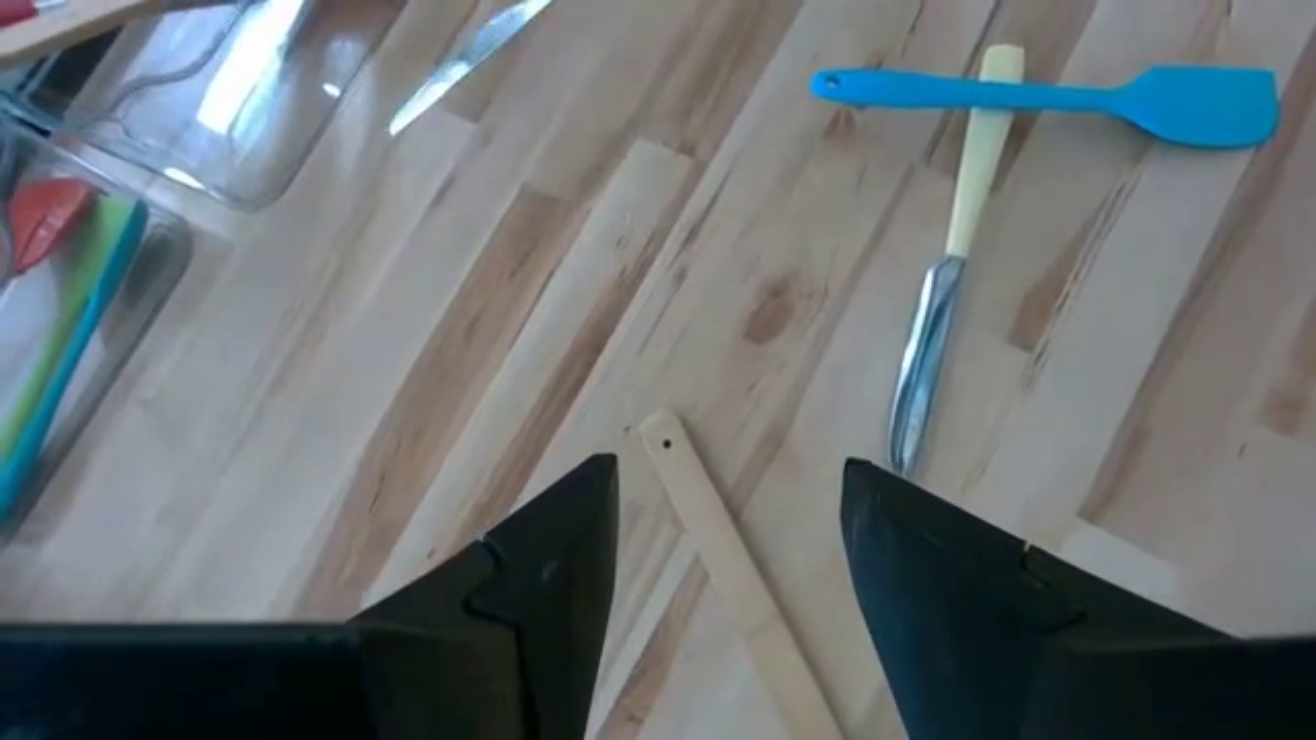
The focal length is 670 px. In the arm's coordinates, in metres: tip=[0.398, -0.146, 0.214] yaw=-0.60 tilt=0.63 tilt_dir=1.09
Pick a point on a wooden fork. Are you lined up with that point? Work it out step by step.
Wooden fork: pixel (724, 560)
Spot straight below the gripper: (725, 540)
Gap right in the image ≈ 0.000 m
Gap up in the image ≈ -0.009 m
Image right, in the arm's axes = (cos(yaw), sin(yaw)) = (cos(-0.60), sin(-0.60)) = (0.825, -0.565)
Image up, in the arm's axes = (-sin(yaw), cos(yaw)) = (0.565, 0.825)
Move = gap right × image right + gap up × image up = 0.000 × (0.825, -0.565) + (-0.009) × (0.565, 0.825) = (-0.005, -0.007) m
New position = tip + move = (0.398, -0.146) + (-0.005, -0.007) = (0.393, -0.153) m
Distance to move = √((-0.005)² + (-0.007)²) = 0.009 m
Lined up (within 0.02 m)? 0.009 < 0.02, so yes
